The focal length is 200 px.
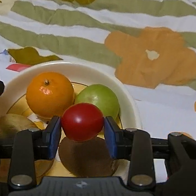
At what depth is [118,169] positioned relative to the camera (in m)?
0.21

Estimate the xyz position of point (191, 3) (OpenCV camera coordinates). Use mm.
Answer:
(362, -344, 655)

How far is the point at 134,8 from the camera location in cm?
64.5

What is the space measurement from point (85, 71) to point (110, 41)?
345 millimetres

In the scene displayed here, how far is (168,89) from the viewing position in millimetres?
509

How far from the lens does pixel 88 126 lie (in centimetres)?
13.8

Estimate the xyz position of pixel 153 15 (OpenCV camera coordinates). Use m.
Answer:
(0.190, -0.271, 0.632)

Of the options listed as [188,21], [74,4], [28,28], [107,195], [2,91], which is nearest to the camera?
[107,195]

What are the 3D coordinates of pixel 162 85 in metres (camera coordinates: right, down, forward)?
(0.170, -0.029, 0.518)

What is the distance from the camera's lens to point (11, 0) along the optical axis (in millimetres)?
752

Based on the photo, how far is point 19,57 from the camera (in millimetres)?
601

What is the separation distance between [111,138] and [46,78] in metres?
0.15

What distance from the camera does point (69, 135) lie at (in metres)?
0.14

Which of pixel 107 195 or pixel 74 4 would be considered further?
pixel 74 4

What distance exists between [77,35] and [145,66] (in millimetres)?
238

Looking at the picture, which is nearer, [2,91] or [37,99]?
[2,91]

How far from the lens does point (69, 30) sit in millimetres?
641

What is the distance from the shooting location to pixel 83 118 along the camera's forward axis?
0.14 meters

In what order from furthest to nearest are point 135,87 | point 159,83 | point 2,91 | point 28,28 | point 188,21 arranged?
point 28,28, point 188,21, point 159,83, point 135,87, point 2,91

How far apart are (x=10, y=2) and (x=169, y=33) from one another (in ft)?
2.10

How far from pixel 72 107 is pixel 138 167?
8.4 centimetres

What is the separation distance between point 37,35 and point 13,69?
1.199 ft
